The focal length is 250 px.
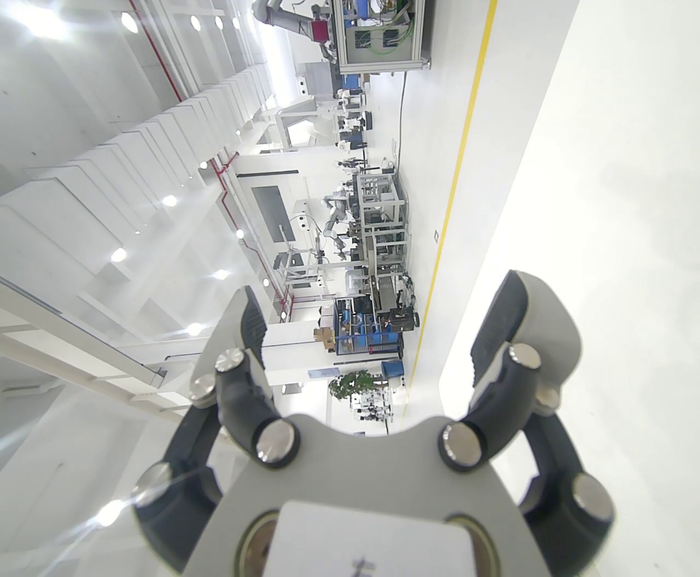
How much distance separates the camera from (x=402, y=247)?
4.641 meters

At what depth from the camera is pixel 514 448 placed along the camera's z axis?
0.403 metres

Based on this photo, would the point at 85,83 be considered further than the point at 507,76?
Yes

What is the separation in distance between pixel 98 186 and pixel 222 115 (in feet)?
8.426

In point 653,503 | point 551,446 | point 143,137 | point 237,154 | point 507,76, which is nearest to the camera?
point 551,446

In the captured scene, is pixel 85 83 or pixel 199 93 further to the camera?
pixel 199 93

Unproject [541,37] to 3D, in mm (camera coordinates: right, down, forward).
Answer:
(787, -1074, 1122)

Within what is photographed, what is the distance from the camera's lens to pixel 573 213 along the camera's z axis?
250 millimetres

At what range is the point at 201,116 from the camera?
13.278 ft

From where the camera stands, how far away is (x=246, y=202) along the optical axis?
20.508ft

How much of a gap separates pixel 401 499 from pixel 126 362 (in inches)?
219.08

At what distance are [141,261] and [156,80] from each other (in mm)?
2863

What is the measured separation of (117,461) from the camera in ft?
12.584

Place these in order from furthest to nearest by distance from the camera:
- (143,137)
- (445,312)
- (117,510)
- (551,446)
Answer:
1. (117,510)
2. (143,137)
3. (445,312)
4. (551,446)

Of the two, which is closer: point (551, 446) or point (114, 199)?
point (551, 446)

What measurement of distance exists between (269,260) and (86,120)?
4370 millimetres

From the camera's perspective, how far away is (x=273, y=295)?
6.980 m

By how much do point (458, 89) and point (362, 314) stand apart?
166.90 inches

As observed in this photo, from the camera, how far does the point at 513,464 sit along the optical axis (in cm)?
40.7

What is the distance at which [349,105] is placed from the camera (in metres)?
5.856

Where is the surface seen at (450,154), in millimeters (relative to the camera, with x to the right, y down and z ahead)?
(728, -1062, 2229)

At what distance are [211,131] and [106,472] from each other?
567.1cm

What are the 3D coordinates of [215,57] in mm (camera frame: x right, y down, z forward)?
(-2945, -4022, 4613)
